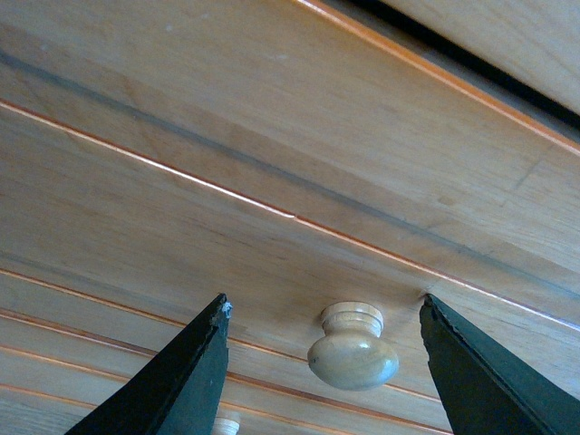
Q1. Could you estimate how far the point at (339,175) is from the camera?
A1. ~7.4 cm

Q2. Could you estimate how far the point at (557,236) is from the camera?
A2. ~7.9 cm

Q3. Could you estimate how far the point at (417,254) is from the camera?
A3. ~8.9 cm

Q4. Could you estimate how far the point at (495,401) is from the camera?
A4. ~7.1 cm

Q5. Could you estimate how far the point at (418,246) is from the camera?
A5. ~8.7 cm

Q6. Could you estimate how far the point at (466,307) is from the camera?
A6. ~10.2 cm

Q7. So how far away from us is the point at (313,133) in this picture?
A7. ~6.8 cm

